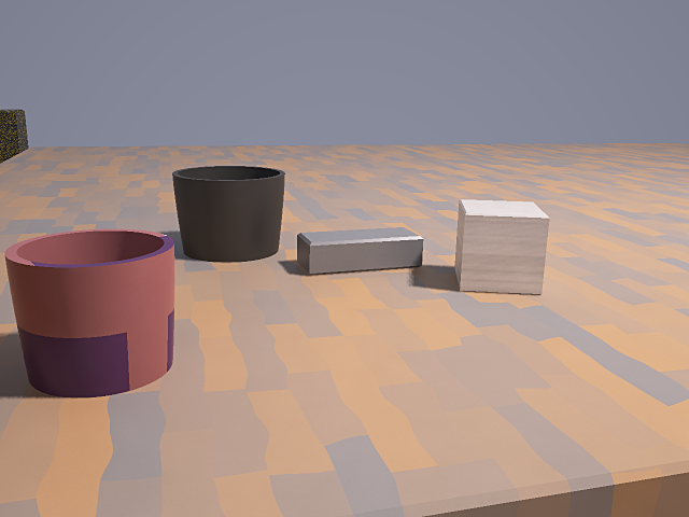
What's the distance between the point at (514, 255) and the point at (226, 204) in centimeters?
14 cm
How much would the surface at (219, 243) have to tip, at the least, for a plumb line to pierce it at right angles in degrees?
84°
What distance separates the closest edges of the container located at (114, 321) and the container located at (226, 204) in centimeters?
10 cm
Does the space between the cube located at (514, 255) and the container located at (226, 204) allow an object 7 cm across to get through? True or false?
true
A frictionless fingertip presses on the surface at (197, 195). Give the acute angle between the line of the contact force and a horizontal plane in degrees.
4°
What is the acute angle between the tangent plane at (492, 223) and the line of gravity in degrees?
0°
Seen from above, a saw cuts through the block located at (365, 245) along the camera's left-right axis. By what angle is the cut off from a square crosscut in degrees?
71°
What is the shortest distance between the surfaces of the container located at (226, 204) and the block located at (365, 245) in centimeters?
2 cm
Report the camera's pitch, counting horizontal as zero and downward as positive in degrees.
15°
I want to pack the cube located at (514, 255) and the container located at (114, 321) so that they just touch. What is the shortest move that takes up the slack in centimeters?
13 cm
